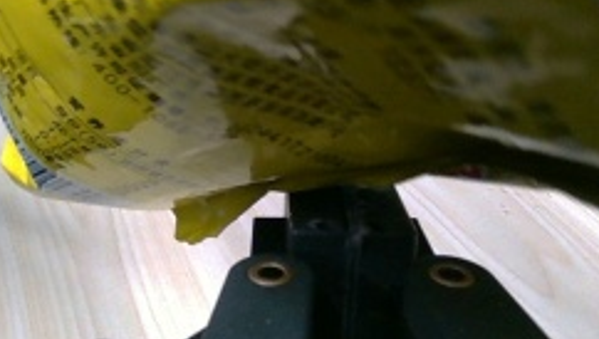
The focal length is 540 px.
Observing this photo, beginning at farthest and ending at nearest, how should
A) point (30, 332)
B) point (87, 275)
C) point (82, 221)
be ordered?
point (82, 221) → point (87, 275) → point (30, 332)

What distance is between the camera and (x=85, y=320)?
215mm

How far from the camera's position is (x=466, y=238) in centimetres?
25.4

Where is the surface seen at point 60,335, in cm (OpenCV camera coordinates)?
(-9.4, 6.5, 21.0)

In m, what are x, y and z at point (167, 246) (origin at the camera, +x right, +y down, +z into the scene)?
(-0.061, 0.035, 0.245)

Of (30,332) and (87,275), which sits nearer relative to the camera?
(30,332)

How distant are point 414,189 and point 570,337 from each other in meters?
0.094

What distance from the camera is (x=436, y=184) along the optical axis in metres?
0.280

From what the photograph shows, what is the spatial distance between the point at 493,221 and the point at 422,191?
0.119ft

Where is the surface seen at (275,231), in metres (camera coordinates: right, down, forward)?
(-0.004, 0.011, 0.095)

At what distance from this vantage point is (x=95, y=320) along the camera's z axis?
0.215 metres

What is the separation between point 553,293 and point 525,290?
1.1 cm

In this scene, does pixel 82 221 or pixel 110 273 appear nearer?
pixel 110 273

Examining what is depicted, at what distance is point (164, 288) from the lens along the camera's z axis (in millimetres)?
228

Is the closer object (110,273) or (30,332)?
(30,332)

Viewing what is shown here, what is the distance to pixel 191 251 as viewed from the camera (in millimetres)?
243

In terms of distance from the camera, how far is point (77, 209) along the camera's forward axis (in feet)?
0.848

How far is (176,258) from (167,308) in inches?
0.99

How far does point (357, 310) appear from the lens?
0.080 meters

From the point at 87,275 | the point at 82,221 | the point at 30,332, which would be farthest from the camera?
the point at 82,221

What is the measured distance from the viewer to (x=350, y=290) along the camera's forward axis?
0.081 meters

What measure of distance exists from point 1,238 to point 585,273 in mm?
264

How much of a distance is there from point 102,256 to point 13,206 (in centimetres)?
6.0
